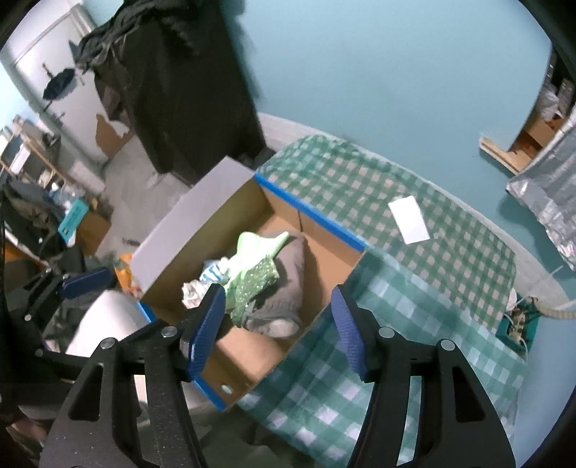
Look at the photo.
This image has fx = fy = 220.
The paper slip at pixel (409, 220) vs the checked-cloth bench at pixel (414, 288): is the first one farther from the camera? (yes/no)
yes
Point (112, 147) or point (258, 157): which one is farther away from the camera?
Point (112, 147).
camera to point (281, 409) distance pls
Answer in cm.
I'd estimate 29.4 cm.
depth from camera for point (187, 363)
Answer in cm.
Roughly 6.8 cm from the viewpoint.
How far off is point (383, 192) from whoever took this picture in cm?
Its depth is about 80.9 cm.
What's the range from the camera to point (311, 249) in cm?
Roughly 41.3 cm.
